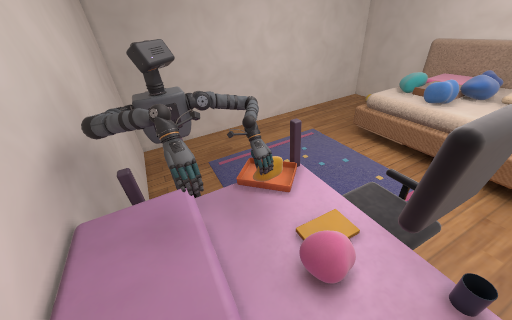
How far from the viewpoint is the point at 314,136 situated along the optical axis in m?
3.252

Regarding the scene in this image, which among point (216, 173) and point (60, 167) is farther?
point (216, 173)

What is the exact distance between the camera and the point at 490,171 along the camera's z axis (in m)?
0.833

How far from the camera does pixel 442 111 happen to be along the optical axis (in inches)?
88.58

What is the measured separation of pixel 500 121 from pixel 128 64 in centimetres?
331.9

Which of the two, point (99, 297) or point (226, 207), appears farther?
point (226, 207)

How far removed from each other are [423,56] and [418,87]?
126.7 centimetres

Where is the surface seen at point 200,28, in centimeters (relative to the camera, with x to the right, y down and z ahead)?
(-74.5, -176.5, 290.7)

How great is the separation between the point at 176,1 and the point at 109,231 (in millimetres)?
2980

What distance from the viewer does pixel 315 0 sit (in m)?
3.438

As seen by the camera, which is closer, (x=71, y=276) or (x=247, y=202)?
(x=71, y=276)

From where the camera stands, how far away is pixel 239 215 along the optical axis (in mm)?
1022

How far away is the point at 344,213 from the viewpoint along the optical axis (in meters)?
0.981

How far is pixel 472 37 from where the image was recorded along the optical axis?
2.875 meters

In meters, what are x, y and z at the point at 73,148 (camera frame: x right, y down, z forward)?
(-0.796, -0.050, 0.945)

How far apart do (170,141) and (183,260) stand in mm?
334

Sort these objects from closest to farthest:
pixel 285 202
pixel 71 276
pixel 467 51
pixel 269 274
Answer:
1. pixel 71 276
2. pixel 269 274
3. pixel 285 202
4. pixel 467 51

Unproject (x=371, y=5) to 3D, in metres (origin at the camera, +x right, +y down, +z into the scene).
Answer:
(2.082, -2.785, 3.906)

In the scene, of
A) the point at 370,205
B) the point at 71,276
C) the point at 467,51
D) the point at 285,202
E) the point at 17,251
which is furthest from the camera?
the point at 467,51

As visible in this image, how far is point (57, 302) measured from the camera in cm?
52.1

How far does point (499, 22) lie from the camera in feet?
8.618

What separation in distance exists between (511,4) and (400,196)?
3.073 m

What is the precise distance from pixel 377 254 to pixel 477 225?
5.535 ft
